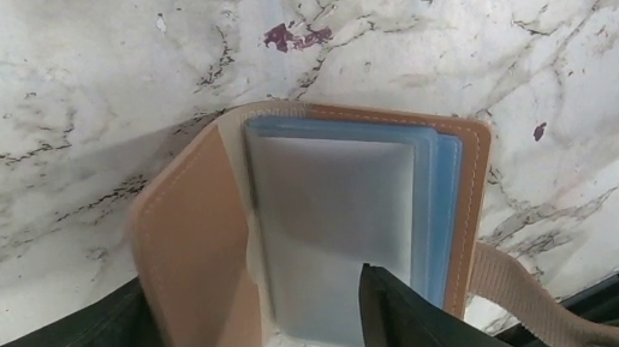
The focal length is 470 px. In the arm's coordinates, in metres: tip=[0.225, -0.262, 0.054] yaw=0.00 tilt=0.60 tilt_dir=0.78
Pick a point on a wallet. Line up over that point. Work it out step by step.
Wallet: at (257, 228)
Going straight down, the gripper lands at: (245, 247)
Gap right in the picture ≈ 0.010 m
Gap up in the picture ≈ -0.001 m
Picture right, in the arm's axes = (cos(yaw), sin(yaw)) = (cos(0.00), sin(0.00)) = (1.000, 0.000)
Picture up, in the arm's axes = (-sin(yaw), cos(yaw)) = (0.000, 1.000)
Move = gap right × picture right + gap up × picture up = 0.010 × (1.000, 0.000) + (-0.001) × (0.000, 1.000) = (0.010, -0.001) m
Goal = tip + move = (0.225, -0.262) + (0.010, -0.001) = (0.235, -0.263) m
Length of the move = √(0.010² + (-0.001)²) = 0.010 m
Lined up already (within 0.02 m)? 0.010 < 0.02, so yes
